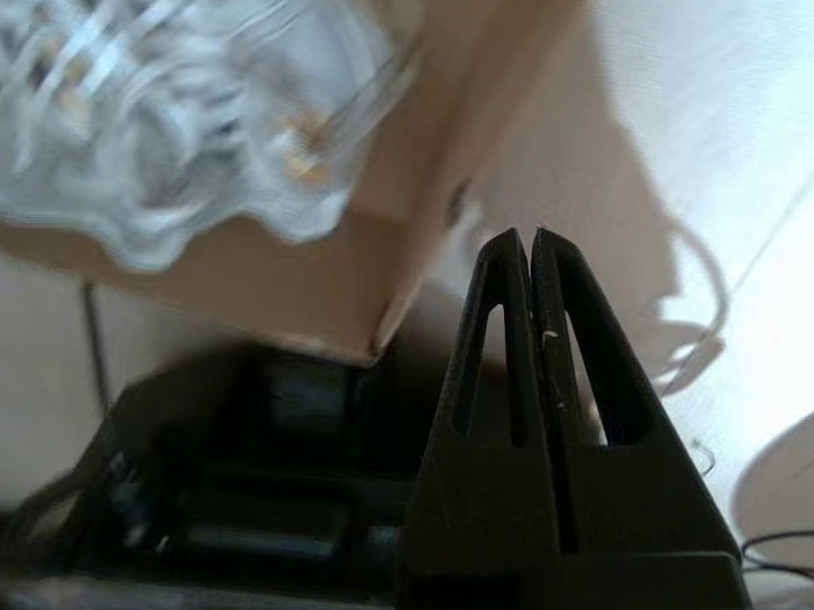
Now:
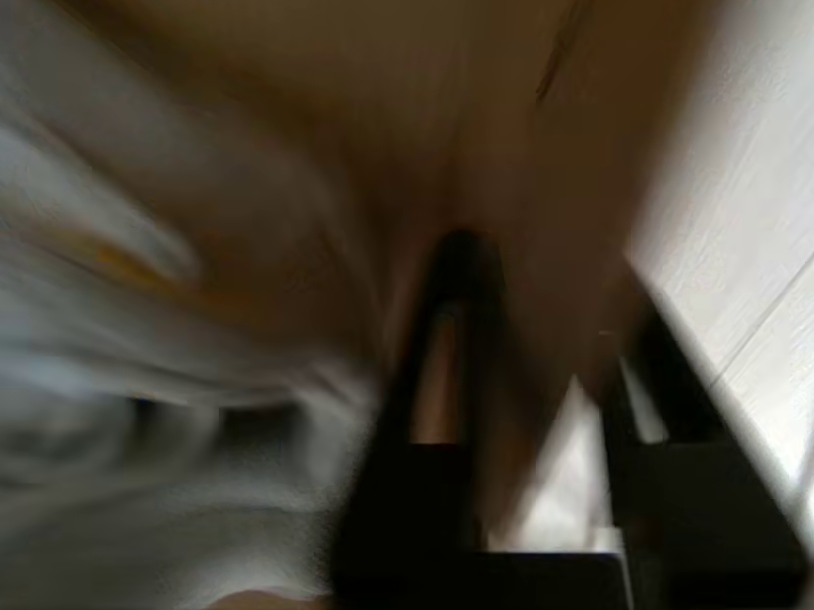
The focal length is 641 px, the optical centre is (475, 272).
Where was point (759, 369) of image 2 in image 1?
out of view
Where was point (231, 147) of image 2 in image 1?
out of view
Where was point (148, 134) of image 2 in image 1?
out of view
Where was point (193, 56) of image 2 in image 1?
out of view
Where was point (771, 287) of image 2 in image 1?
out of view
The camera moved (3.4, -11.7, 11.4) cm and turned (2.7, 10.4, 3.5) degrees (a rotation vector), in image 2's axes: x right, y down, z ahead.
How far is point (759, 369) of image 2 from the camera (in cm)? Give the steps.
Same point in image 1: out of view, so can't triangulate
Estimated depth ≈ 30.8 cm
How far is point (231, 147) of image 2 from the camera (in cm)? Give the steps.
Same point in image 1: out of view, so can't triangulate
Estimated depth ≈ 15.7 cm
